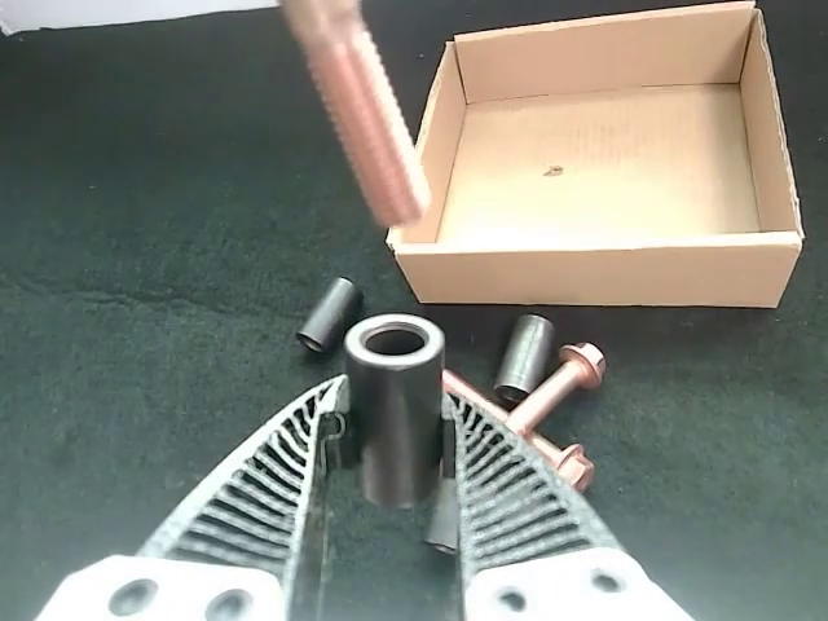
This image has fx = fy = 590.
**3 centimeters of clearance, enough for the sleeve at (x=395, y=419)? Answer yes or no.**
yes

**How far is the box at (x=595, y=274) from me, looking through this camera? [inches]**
Along the camera's viewing axis, the box at (x=595, y=274) is 10.0 inches out.

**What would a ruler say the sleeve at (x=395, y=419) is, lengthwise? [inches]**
The longest side of the sleeve at (x=395, y=419) is approximately 1.6 inches.

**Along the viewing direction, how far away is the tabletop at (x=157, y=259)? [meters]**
The tabletop at (x=157, y=259) lies at roughly 0.384 meters from the camera.

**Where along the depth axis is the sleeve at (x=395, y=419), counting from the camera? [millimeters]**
Relative to the camera, the sleeve at (x=395, y=419) sits at a depth of 115 millimeters.

